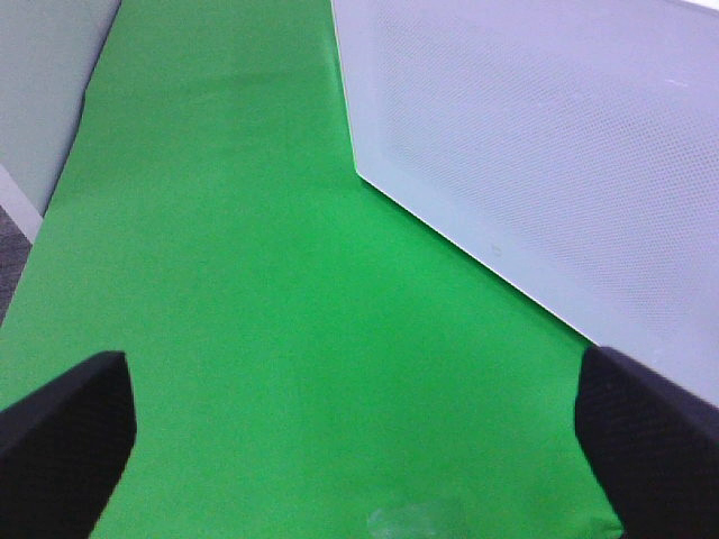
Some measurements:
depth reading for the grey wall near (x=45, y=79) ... 65 centimeters.
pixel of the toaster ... Not in frame.
